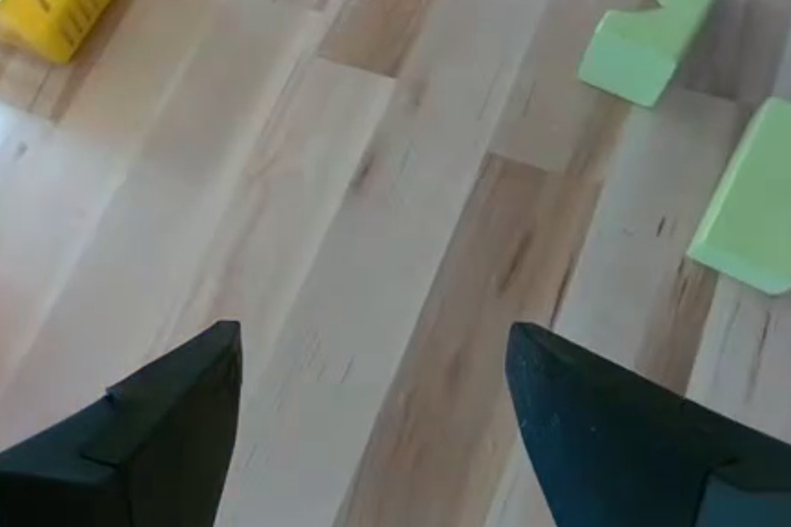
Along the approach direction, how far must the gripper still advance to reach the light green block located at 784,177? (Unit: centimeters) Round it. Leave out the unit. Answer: 9
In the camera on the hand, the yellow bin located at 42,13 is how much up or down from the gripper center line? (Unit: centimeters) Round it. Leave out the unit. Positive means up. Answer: 6
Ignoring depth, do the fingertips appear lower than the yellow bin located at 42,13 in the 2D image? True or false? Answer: True.
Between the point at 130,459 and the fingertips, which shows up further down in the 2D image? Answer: The point at 130,459.
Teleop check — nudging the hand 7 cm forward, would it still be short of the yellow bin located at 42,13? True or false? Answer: True.
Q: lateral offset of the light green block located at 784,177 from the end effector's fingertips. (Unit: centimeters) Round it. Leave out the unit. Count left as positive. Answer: -14
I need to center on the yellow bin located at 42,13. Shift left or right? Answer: left
